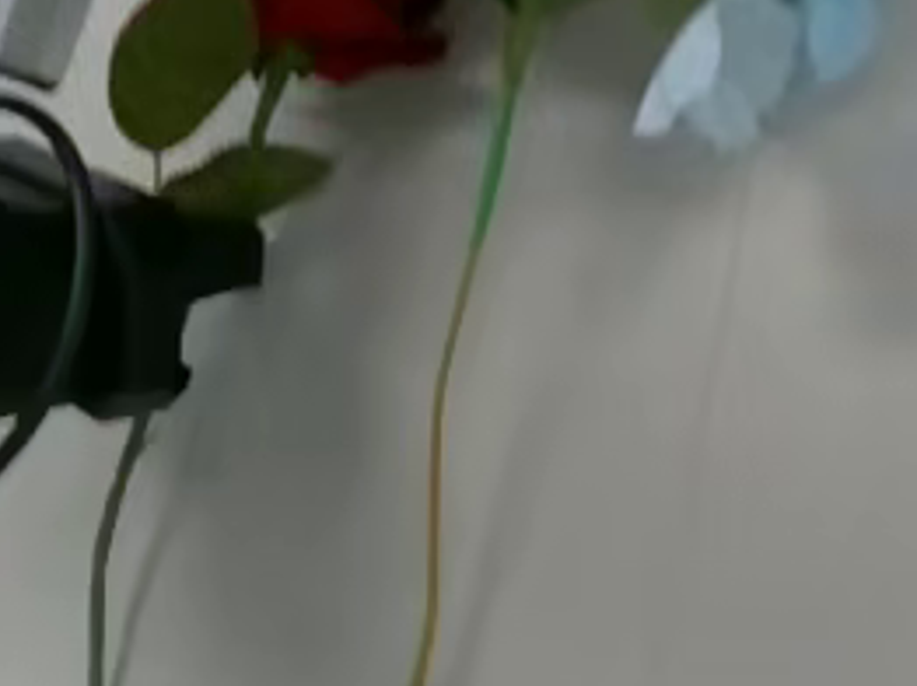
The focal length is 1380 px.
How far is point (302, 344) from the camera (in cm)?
44.4
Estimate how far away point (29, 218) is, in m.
0.367
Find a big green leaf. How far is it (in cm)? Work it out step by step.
Location: (194, 47)
Edges: (135, 17), (224, 95)
Apparent span = √((224 − 135)² + (95 − 17)²) = 118 px
Physical span ≈ 3.3 cm
Depth = focal length × physical span / apparent span = 1380 × 3.3 / 118 = 38.6 cm
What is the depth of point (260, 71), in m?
0.425
